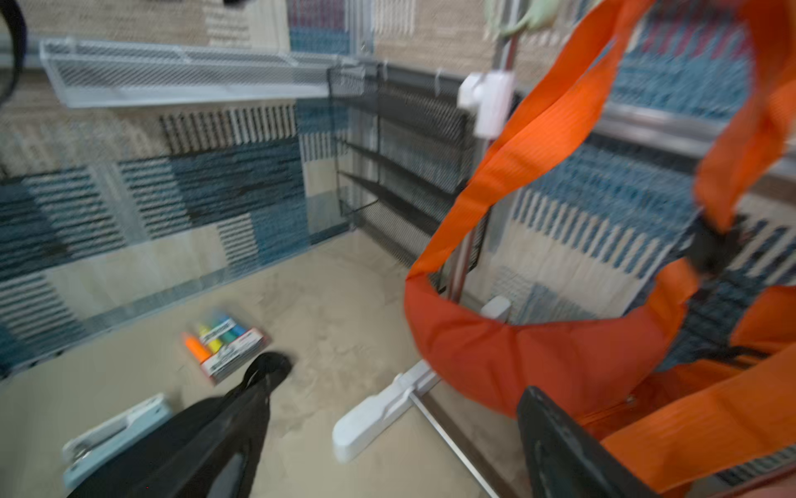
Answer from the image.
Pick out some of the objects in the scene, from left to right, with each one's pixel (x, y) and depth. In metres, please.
- white wire shelf: [82, 74], 0.376 m
- light blue stapler: [85, 453], 0.331 m
- highlighter pack: [220, 344], 0.465 m
- black mesh shelf: [444, 165], 0.586 m
- orange fabric bag: [589, 369], 0.286 m

